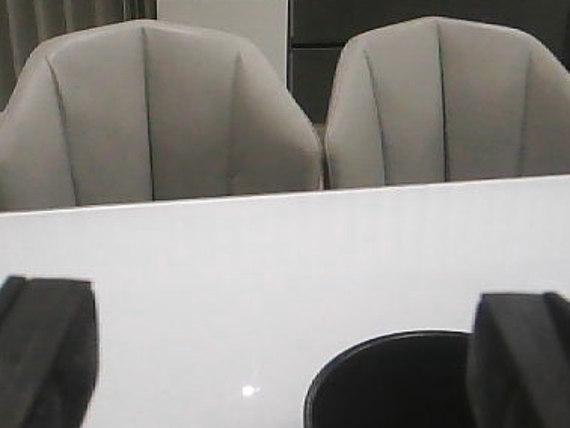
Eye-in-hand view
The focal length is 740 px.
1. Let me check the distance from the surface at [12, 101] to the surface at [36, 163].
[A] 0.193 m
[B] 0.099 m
[B] 0.099 m
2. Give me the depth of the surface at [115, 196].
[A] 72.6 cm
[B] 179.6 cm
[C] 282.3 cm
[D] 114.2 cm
[D] 114.2 cm
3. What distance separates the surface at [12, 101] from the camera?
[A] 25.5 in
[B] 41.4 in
[B] 41.4 in
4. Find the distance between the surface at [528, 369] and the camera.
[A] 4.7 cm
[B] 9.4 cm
[B] 9.4 cm
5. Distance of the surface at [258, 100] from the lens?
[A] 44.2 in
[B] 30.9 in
[A] 44.2 in
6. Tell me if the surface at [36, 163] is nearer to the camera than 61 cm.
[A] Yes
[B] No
[B] No
